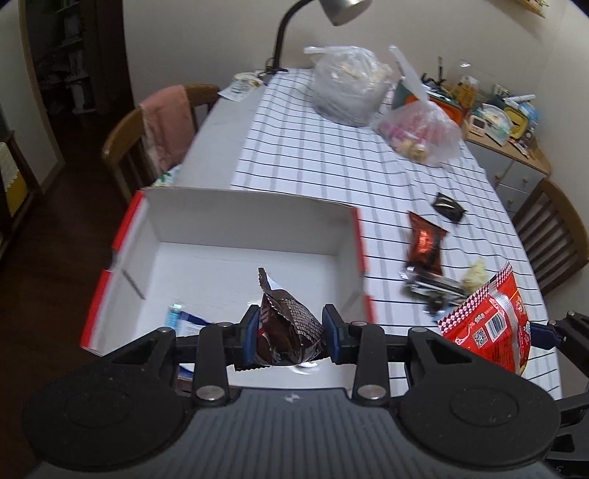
Find the white box and give the pixel. If something is missing from the image, reply "n/a". -> (235, 254)
Do you see a pink cloth anywhere? Reply YES or NO. -> YES.
Where in the image do you see a crumpled brown snack wrapper, and how far from the camera (in centimeters)? If something is missing from the image, reply "n/a". -> (285, 328), 12.8 cm
Tell me if the spot at pixel (359, 193) is beyond 80 cm from the camera. Reply YES or NO. -> NO.
Which object has the greater depth, the spot at pixel (333, 288) or the spot at pixel (270, 199)? -> spot at pixel (333, 288)
